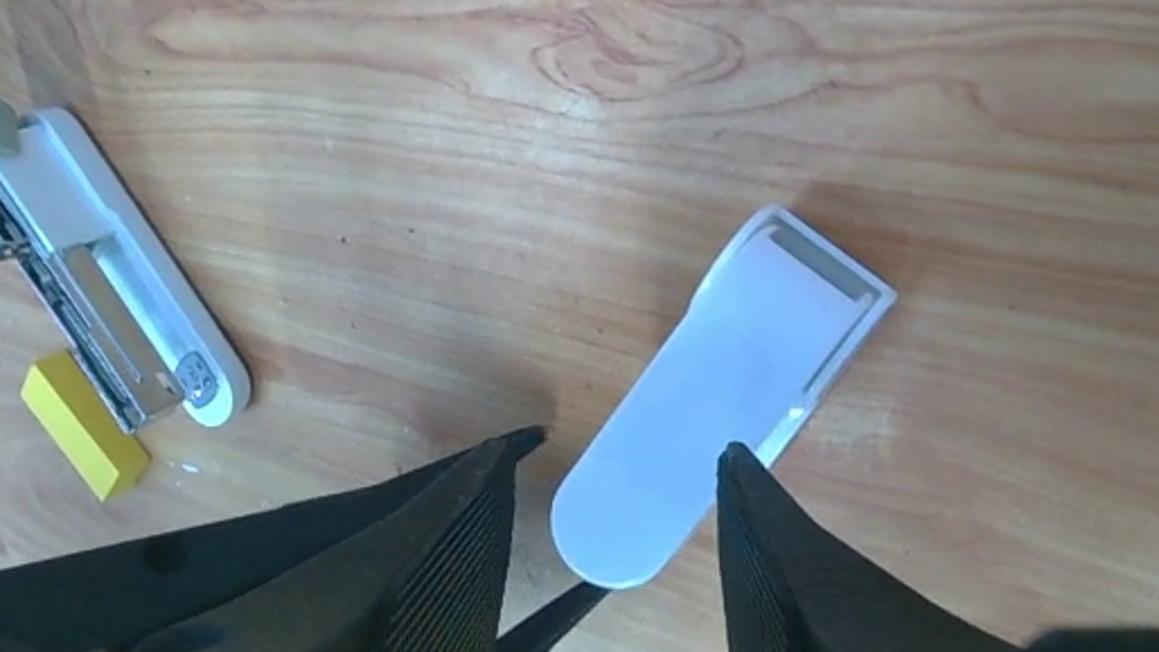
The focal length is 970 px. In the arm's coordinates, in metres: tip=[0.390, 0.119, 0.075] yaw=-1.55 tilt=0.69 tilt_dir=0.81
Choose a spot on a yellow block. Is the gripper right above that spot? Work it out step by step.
Yellow block: pixel (59, 411)
Where the gripper would land: (667, 416)
Error right in the image ≈ -0.260 m
Error up in the image ≈ -0.081 m
Image right, in the arm's axes = (cos(yaw), sin(yaw)) = (cos(-1.55), sin(-1.55)) = (0.021, -1.000)
Image up, in the arm's axes = (-sin(yaw), cos(yaw)) = (1.000, 0.021)
Move = error right × image right + error up × image up = -0.260 × (0.021, -1.000) + (-0.081) × (1.000, 0.021) = (-0.086, 0.258) m
New position = tip + move = (0.390, 0.119) + (-0.086, 0.258) = (0.304, 0.377) m
Length of the move = √((-0.086)² + 0.258²) = 0.272 m
Lined up (within 0.02 m)? 0.272 ≥ 0.02, so no
